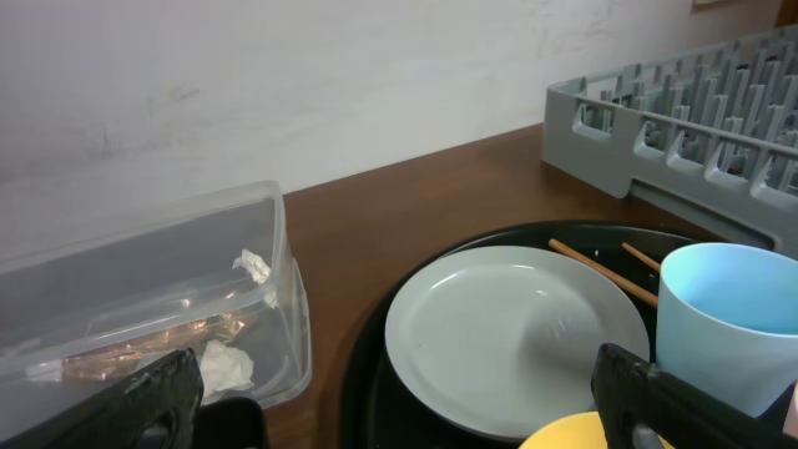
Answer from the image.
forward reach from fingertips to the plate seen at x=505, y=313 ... 202 millimeters.
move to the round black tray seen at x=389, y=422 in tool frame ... 6 millimeters to the left; 165 millimeters down; 114 millimeters forward.
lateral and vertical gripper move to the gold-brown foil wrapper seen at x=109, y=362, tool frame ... 230 millimeters to the left; 164 millimeters down.
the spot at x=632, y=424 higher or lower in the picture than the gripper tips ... Lower.
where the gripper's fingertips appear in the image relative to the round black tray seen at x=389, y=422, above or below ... Above.
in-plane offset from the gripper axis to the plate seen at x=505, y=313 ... 89 millimeters to the right; 144 millimeters down.
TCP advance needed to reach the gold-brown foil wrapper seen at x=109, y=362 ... 166 millimeters.
